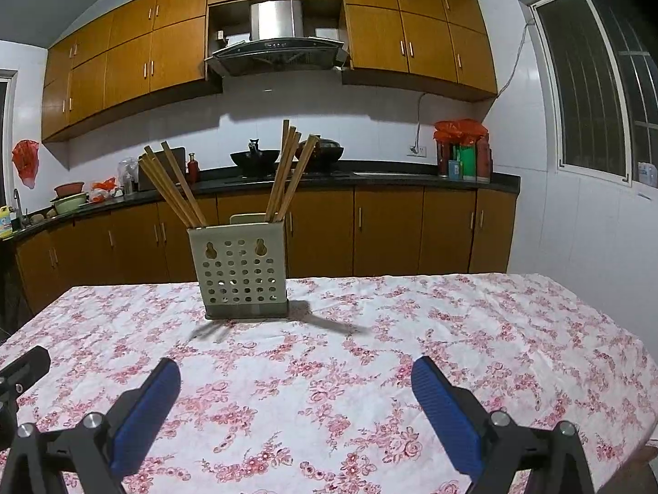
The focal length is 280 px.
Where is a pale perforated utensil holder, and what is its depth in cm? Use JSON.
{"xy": [238, 258], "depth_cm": 37.9}
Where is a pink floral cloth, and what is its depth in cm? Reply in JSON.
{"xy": [297, 456], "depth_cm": 20.3}
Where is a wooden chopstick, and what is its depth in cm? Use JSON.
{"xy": [310, 144], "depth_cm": 29.4}
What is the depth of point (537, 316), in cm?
35.9
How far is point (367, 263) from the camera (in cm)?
161.9
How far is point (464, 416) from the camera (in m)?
0.071
